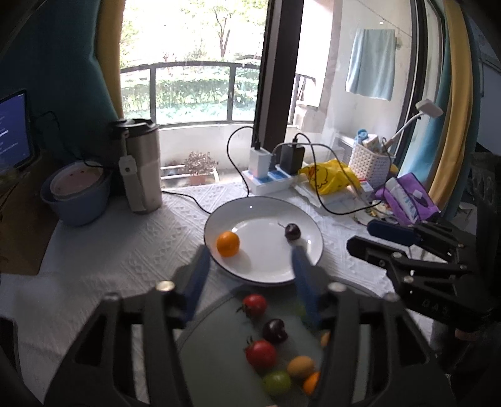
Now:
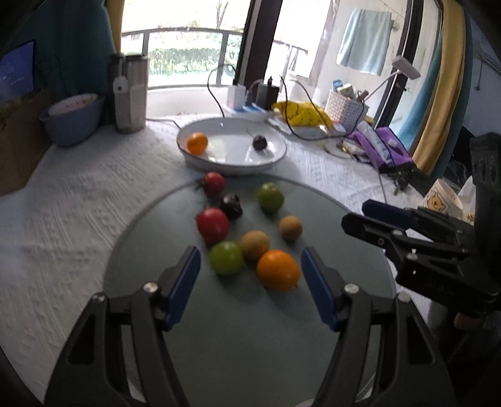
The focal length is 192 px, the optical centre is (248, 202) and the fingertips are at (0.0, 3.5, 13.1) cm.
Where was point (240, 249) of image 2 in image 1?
[288, 374]
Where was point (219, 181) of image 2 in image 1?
[261, 303]
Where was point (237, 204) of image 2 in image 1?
[282, 330]
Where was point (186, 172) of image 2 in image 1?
[219, 281]
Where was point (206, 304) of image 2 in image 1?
out of view
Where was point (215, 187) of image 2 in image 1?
[257, 311]
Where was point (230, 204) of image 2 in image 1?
[275, 332]
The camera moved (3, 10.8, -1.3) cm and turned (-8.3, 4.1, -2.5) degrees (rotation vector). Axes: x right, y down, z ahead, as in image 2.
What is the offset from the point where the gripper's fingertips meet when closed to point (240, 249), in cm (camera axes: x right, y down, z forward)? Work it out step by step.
Same point in image 1: (288, 374)
Lens distortion: too large to triangulate
Depth by eye ≈ 16.6 cm
Right of the camera = (x - centre x) × depth / focal length = (240 - 248) × 16.6 / 192 = -0.7 cm
Down from the camera = (y - centre y) × depth / focal length = (249 - 202) × 16.6 / 192 = 4.1 cm
Offset = (right, down, depth) - fingertips = (-0.7, 4.1, 16.6) - (0.0, 3.5, 13.1) = (-0.7, 0.6, 3.5) cm
Between the fingers? no
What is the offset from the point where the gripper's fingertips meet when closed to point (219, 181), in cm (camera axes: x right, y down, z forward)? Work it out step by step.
Same point in image 1: (261, 303)
Lens distortion: too large to triangulate
Depth by eye ≈ 21.6 cm
Right of the camera = (x - centre x) × depth / focal length = (219 - 248) × 21.6 / 192 = -3.3 cm
Down from the camera = (y - centre y) × depth / focal length = (181 - 202) × 21.6 / 192 = -2.4 cm
Offset = (right, down, depth) - fingertips = (-3.3, -2.4, 21.6) - (0.0, 3.5, 13.1) = (-3.3, -5.9, 8.5) cm
Between the fingers? no
